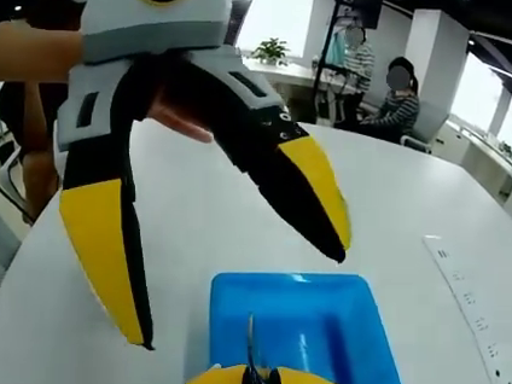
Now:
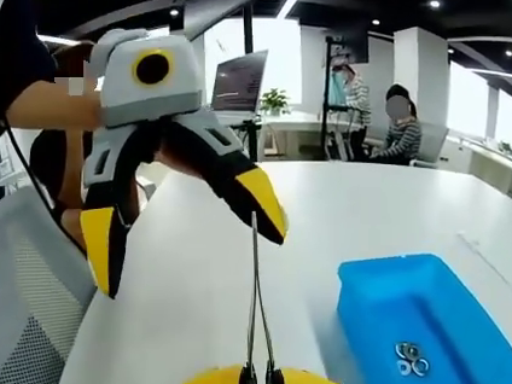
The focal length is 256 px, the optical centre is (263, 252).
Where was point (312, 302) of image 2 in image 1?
[196, 302]
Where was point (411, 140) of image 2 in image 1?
[406, 115]
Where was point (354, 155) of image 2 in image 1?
[345, 117]
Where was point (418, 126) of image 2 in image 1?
[417, 103]
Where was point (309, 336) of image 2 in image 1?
[178, 345]
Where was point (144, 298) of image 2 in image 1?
[44, 272]
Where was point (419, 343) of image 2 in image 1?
hidden
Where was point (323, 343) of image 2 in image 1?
[190, 357]
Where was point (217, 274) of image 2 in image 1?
hidden
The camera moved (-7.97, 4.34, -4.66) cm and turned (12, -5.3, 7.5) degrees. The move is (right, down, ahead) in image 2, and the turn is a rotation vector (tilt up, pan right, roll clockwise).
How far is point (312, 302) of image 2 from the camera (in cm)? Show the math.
In image 1: (196, 302)
Lens distortion: small
Without the rotation = (196, 302) rotated by (-12, 5.3, -7.5) degrees = (228, 367)
Parallax in x = 228 - 312 = -84 px
Pixels from centre = 228 - 263 = -35 px
Depth = (focal length * move right - pixels from centre * move ahead) / parallax = (256 * (-7.97) - (-35) * (-4.66)) / (-84) = (-2040.32 - 163.1) / (-84) = -2203.42 / (-84) = 26.2 cm
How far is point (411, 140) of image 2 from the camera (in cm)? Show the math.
In image 1: (406, 115)
Lens distortion: too large to triangulate
Estimated depth ≈ 163.5 cm
